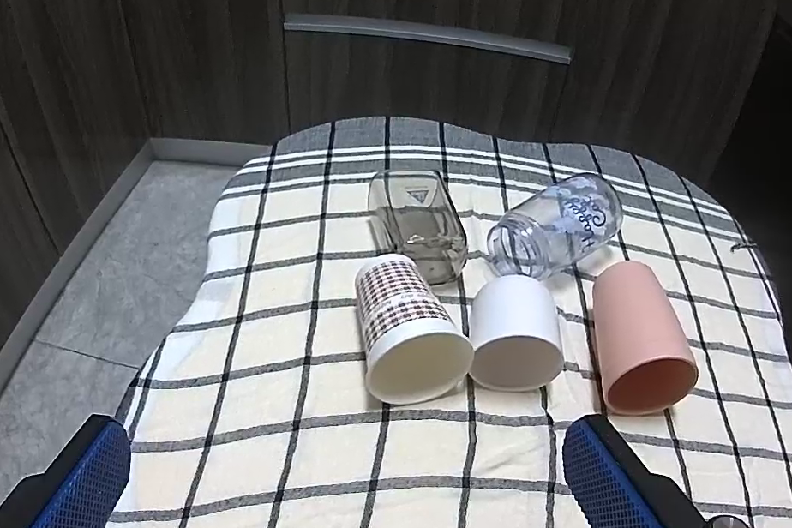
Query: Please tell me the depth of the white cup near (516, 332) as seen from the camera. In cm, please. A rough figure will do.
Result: 33
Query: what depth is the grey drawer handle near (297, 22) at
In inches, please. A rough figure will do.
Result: 40
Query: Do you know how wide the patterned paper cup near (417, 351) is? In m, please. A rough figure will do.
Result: 0.06
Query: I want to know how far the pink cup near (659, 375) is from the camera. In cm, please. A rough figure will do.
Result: 34
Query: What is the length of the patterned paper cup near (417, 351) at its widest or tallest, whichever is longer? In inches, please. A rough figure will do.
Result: 4
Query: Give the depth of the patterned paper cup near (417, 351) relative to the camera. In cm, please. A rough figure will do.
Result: 33
